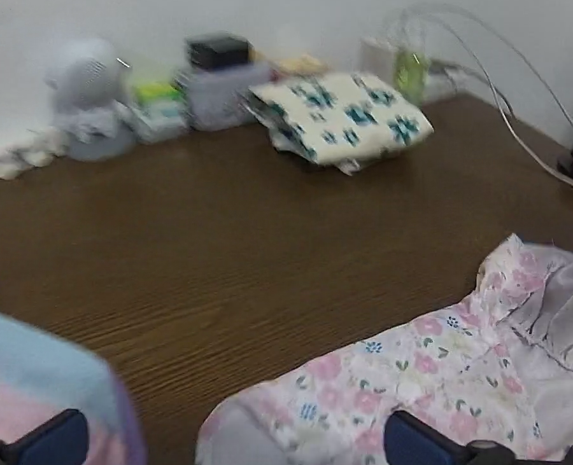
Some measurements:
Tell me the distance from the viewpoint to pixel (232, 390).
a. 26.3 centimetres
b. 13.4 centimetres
a.
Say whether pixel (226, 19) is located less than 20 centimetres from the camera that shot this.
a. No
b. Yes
a.
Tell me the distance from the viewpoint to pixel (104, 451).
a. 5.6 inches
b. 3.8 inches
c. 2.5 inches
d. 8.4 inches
d.
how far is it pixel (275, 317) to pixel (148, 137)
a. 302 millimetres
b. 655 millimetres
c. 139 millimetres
a.
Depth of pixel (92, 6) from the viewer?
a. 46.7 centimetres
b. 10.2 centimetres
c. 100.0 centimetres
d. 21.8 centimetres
a.
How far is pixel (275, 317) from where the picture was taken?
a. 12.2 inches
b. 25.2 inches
a.
